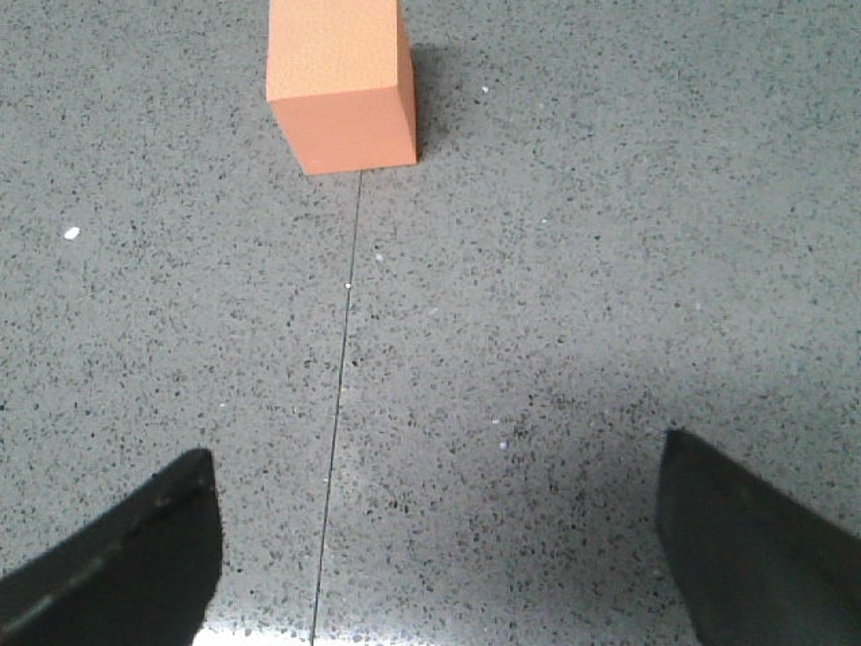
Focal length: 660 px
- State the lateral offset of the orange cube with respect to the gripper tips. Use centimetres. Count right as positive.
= -4.4
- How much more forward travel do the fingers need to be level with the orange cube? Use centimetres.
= 22.1
